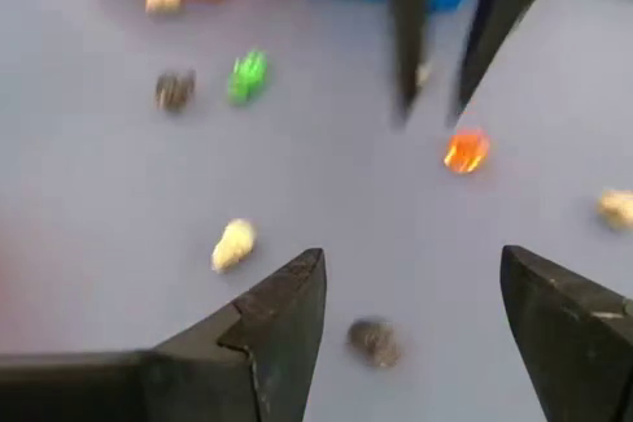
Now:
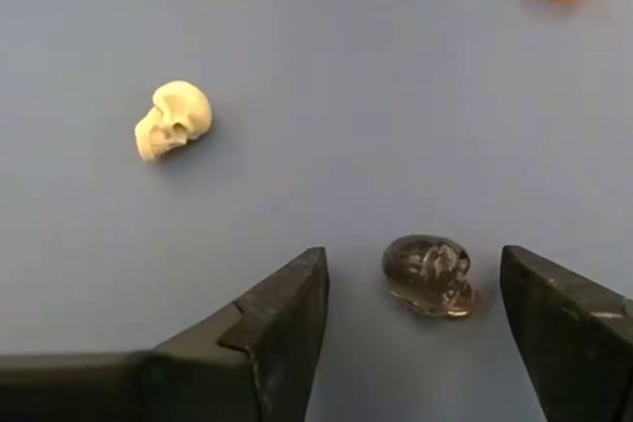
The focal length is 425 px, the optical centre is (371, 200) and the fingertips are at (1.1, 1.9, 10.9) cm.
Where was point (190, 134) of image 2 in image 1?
[242, 257]
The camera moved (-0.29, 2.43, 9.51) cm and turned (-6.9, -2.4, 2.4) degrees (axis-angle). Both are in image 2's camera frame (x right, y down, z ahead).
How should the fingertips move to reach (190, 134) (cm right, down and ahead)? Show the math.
Same point in image 1: (242, 257)
Lens distortion: small
Without the rotation = (242, 257) rotated by (6.9, 2.4, -2.4) degrees = (264, 210)
Disparity in y = 210 - 134 = 76 px
Pixels from centre = 210 - 200 = 10 px
Depth = (focal length * move down - pixels from centre * move ahead) / disparity = (425 * 2.43 - 10 * 9.51) / 76 = (1032.75 - 95.1) / 76 = 937.65 / 76 = 12.3 cm
Right of the camera = (x - centre x) * depth / focal length = (190 - 371) * 12.3 / 425 = -5.2 cm
Down from the camera = (y - centre y) * depth / focal length = (134 - 200) * 12.3 / 425 = -1.9 cm
From the fingertips = (right, down, depth) - fingertips = (-5.2, -1.9, 12.3) - (1.1, 1.9, 10.9) = (-6.3, -3.8, 1.4) cm
Between the fingers? no
